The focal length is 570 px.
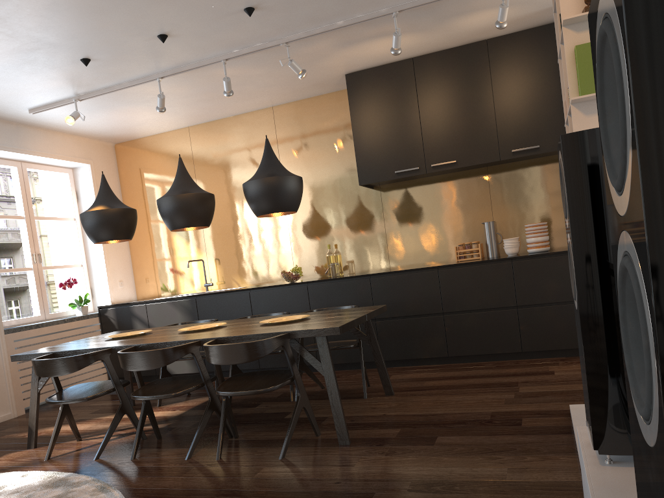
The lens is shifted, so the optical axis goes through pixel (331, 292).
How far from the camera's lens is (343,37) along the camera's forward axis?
4542mm

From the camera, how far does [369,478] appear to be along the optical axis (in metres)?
2.73

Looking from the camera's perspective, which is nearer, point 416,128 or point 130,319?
point 416,128

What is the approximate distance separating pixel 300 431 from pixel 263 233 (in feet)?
10.4

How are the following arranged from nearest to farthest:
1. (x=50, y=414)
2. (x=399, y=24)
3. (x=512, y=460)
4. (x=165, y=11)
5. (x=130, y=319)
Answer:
(x=512, y=460), (x=165, y=11), (x=399, y=24), (x=50, y=414), (x=130, y=319)

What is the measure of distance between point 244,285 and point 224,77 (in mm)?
2495

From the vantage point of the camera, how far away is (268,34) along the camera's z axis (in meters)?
4.29

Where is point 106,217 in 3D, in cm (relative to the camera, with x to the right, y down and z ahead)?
(-165, -54, 419)

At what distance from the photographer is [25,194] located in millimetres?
5928

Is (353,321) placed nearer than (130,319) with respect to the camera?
Yes

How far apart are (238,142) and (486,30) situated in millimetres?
2864

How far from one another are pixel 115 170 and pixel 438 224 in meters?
3.93

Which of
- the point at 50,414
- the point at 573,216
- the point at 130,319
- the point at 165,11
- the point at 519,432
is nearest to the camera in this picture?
the point at 573,216

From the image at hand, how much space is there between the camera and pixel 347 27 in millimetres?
4262

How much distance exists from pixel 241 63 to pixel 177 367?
3139 mm

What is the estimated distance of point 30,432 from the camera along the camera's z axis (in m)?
4.10

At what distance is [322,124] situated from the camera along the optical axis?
6.03 meters

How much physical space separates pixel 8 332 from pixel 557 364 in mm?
4849

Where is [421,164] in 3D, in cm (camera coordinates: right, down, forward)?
(82, -117, 525)

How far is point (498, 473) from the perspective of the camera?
8.50 ft

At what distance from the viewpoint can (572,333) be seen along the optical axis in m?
4.74

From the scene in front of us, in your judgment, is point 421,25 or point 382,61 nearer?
point 421,25

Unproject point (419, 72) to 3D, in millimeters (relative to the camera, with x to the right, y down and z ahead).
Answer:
(788, -1981, 5184)
